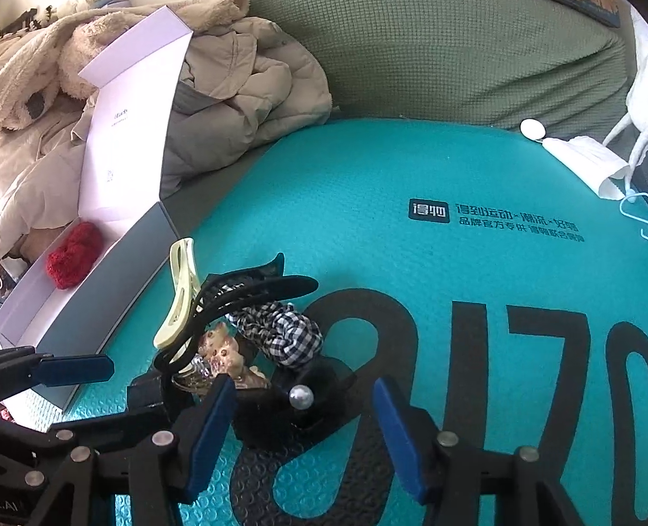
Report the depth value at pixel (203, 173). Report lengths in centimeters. 45.6 centimeters
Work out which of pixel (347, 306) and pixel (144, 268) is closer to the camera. pixel (347, 306)
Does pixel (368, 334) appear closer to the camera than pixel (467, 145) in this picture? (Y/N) Y
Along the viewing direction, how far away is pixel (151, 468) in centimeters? 5.3 centimeters
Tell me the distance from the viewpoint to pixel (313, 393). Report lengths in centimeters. 12.9 centimeters
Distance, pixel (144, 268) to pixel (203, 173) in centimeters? 25.2 centimeters
